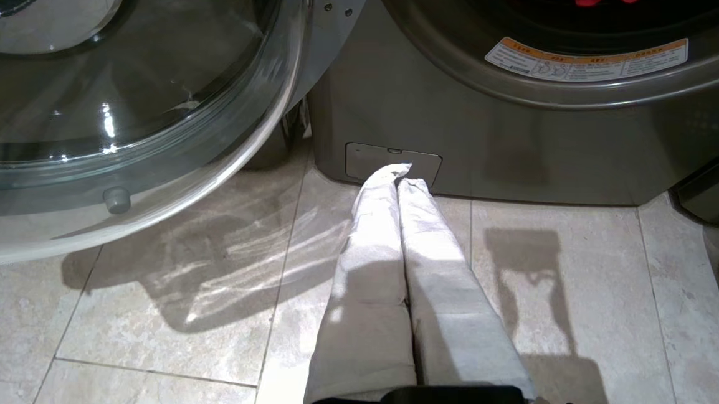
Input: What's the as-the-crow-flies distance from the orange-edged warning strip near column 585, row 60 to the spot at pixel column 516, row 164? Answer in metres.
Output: My estimate is 0.196 m.
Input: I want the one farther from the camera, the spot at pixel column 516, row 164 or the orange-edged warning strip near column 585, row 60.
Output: The spot at pixel column 516, row 164 sits farther back.
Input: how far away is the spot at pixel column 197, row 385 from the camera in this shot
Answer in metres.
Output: I'd estimate 0.628 m.
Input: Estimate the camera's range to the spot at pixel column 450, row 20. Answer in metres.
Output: About 0.485 m.
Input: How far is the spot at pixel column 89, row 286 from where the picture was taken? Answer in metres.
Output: Looks like 0.690 m.
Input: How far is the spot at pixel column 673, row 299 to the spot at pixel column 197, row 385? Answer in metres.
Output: Roughly 0.827 m.
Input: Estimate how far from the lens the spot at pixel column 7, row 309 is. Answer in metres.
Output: It's 0.673 m away.
